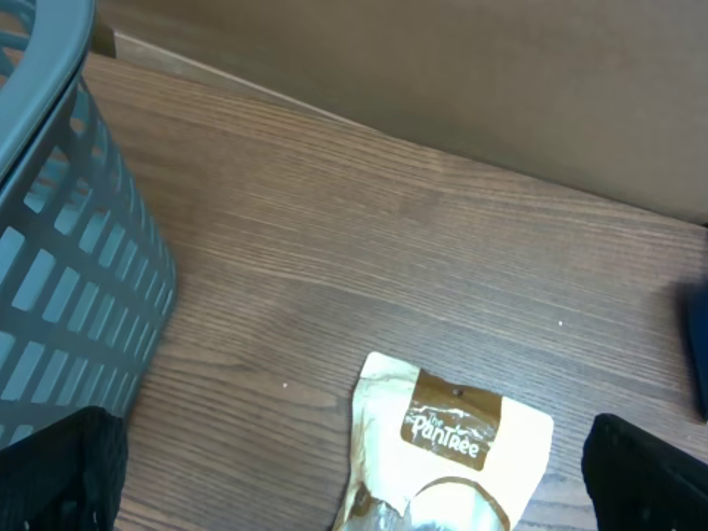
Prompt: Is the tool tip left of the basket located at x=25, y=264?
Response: No

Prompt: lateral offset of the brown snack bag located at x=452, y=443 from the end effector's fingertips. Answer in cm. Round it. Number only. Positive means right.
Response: +8

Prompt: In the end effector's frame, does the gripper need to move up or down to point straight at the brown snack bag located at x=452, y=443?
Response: down

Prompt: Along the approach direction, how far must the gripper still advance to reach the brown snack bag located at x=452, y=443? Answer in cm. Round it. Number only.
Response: 19

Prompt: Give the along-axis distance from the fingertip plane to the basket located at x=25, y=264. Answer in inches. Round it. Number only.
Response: 4

